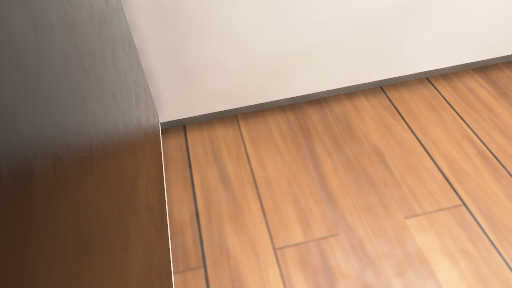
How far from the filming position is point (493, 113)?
3.047 ft

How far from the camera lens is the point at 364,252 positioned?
708mm

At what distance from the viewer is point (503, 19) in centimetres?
90.8

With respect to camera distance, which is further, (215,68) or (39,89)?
(215,68)

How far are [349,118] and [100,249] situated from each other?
2.500ft

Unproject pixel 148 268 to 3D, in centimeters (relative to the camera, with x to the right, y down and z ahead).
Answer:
(-11.5, 13.3, 41.3)

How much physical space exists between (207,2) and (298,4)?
0.18 metres

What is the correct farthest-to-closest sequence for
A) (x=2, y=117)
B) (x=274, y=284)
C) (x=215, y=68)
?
(x=215, y=68)
(x=274, y=284)
(x=2, y=117)

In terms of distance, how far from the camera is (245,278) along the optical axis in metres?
0.69

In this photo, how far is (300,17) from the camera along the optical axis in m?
0.78

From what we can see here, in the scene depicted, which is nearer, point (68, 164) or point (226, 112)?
point (68, 164)

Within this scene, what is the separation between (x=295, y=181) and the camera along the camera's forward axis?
82.4 cm

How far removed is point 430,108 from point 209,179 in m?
0.57

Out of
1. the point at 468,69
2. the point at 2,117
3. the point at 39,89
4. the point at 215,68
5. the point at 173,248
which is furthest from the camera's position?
the point at 468,69

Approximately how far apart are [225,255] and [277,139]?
1.015 feet

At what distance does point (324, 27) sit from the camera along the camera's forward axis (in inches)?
31.98

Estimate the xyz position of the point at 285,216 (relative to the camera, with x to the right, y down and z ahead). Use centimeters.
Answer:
(5.9, 14.4, 76.8)

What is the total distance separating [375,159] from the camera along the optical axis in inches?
33.59

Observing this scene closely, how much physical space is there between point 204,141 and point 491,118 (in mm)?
684

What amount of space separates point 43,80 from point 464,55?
993 millimetres

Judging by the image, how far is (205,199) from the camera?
80.6 cm

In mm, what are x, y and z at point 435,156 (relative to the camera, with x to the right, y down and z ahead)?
(395, 27, 850)

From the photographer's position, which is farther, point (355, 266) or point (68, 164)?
point (355, 266)
